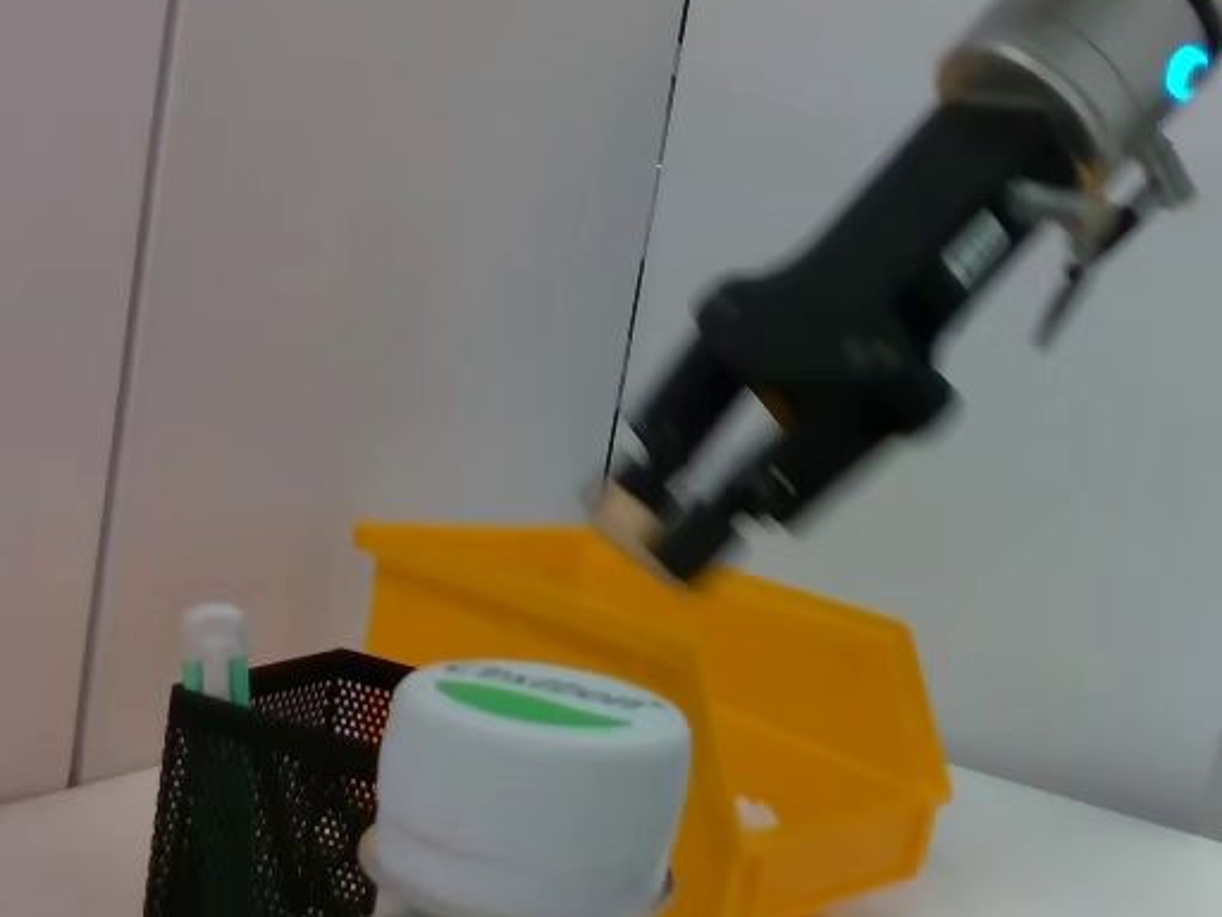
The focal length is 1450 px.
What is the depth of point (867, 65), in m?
0.91
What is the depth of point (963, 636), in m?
0.91
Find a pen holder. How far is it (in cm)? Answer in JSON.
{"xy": [256, 894], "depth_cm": 36.3}
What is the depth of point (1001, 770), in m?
0.91
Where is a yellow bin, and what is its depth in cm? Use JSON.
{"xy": [819, 782], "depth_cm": 62.8}
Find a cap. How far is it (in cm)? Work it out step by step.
Position in the image: (533, 782)
Opposite edges: (379, 770), (677, 826)
Span in the image = √((677 − 379)² + (826 − 770)²) = 303 px
True span ≈ 2.9 cm
Distance = focal length × true span / span in the image = 1450 × 2.9 / 303 = 13.9 cm
